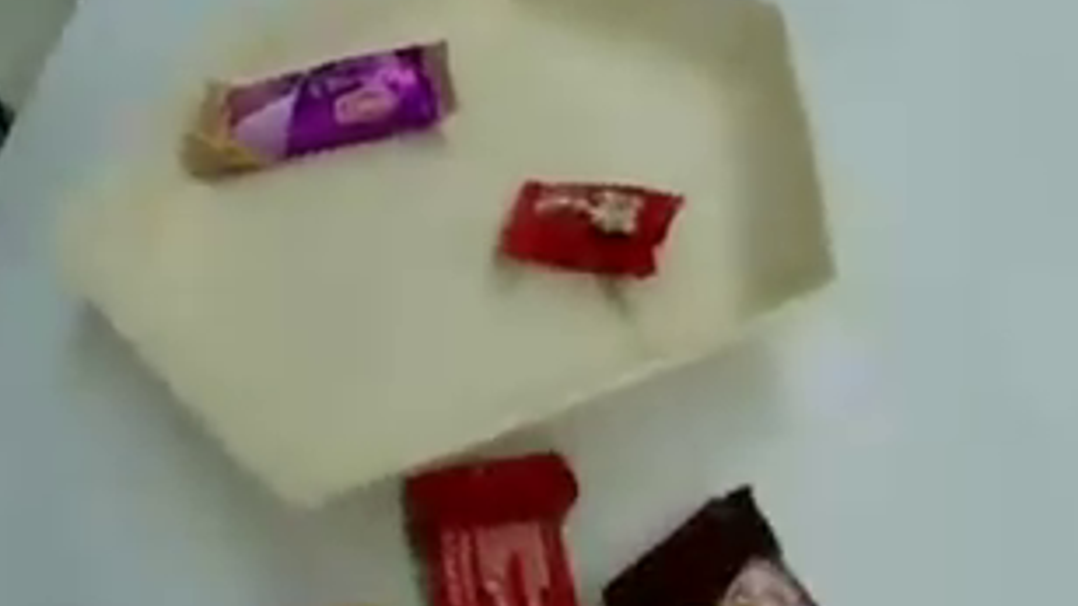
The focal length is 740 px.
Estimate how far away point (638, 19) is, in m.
0.239
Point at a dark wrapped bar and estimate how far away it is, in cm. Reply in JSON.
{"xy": [768, 600], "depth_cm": 12.6}
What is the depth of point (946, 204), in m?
0.199
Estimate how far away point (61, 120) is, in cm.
27.1
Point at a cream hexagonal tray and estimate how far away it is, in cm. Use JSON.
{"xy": [215, 324], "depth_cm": 18.7}
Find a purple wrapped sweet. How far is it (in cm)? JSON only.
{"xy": [323, 103], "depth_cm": 21.6}
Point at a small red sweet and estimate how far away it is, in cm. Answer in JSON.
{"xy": [593, 229], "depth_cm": 18.1}
